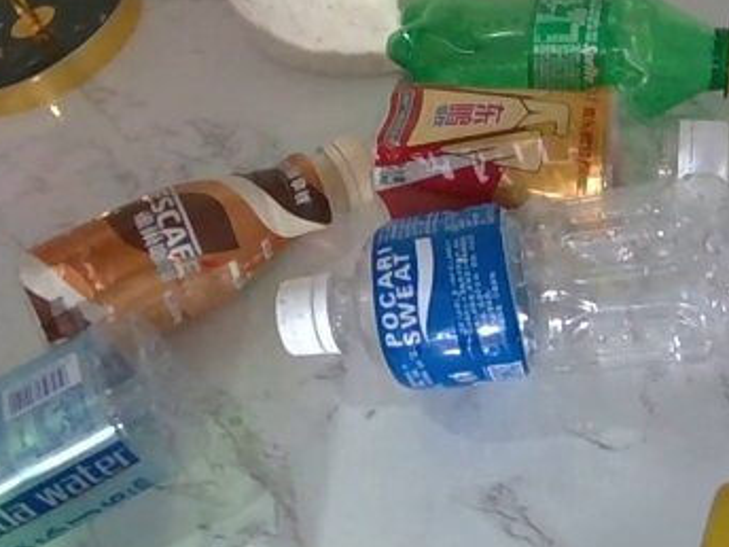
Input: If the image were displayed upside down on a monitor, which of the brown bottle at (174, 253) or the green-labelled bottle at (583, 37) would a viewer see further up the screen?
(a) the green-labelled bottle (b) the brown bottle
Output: b
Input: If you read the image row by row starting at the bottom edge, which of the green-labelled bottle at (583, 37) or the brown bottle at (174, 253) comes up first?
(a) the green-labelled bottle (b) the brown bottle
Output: b
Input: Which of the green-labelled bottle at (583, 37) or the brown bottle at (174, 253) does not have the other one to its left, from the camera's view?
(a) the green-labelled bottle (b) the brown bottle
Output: b
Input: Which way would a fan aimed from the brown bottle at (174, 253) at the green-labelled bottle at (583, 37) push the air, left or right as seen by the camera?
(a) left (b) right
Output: b
